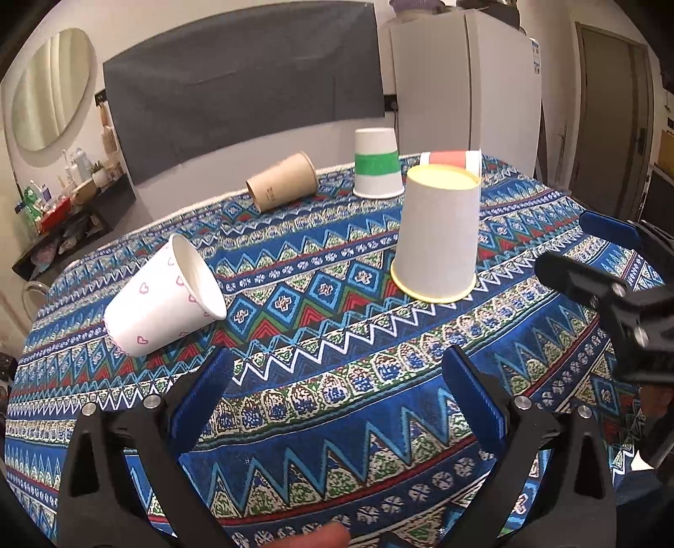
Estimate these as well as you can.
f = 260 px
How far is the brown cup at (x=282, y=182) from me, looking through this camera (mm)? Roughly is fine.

324 mm

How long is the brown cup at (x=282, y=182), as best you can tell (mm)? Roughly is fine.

93 mm

